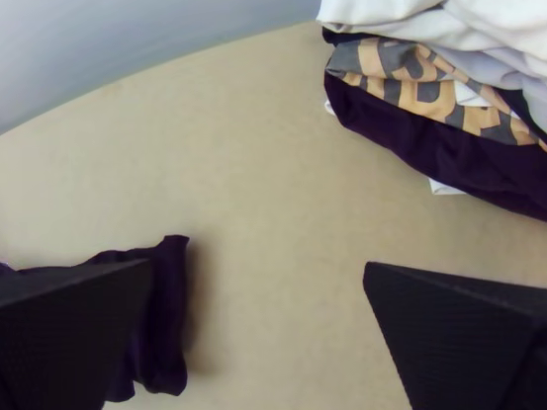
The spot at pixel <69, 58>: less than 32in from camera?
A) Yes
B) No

A

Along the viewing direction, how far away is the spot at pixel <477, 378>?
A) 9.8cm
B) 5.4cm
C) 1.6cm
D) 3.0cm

B

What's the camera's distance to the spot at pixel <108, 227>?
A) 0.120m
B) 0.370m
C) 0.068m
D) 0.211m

B

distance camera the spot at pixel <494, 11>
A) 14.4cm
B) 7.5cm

A

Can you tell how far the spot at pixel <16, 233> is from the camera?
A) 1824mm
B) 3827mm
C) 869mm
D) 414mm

D

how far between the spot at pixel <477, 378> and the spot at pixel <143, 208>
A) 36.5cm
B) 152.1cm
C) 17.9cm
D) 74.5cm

A

